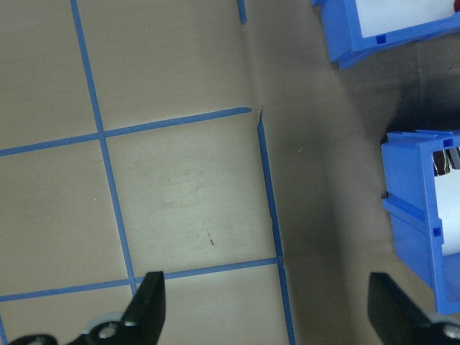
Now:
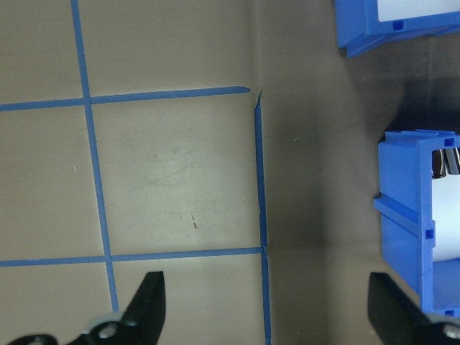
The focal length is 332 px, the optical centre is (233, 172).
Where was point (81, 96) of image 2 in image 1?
[96, 131]
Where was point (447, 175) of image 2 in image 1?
[451, 170]
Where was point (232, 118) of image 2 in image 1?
[237, 137]
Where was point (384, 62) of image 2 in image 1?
[375, 70]
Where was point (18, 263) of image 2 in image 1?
[48, 293]
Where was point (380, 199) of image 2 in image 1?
[388, 199]
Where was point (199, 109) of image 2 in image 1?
[205, 132]
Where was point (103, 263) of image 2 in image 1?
[128, 286]
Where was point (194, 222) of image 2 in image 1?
[210, 239]
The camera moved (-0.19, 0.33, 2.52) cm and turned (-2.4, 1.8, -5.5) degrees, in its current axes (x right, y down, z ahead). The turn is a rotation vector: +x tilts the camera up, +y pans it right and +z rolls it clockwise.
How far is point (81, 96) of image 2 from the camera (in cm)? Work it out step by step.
In image 1: (96, 131)
Lens distortion: small
Corrected for the turn = (96, 131) rotated by (2.4, -1.8, 5.5) degrees = (88, 102)
Shift in x = 88 - 81 = 7 px, too small to triangulate
Depth by eye ~ 47.4 cm
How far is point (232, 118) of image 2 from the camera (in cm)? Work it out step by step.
In image 1: (237, 137)
Lens distortion: small
Corrected for the turn = (237, 137) rotated by (2.4, -1.8, 5.5) degrees = (231, 123)
Shift in y = 123 - 118 = 5 px, too small to triangulate
Depth by eye ~ 47.3 cm
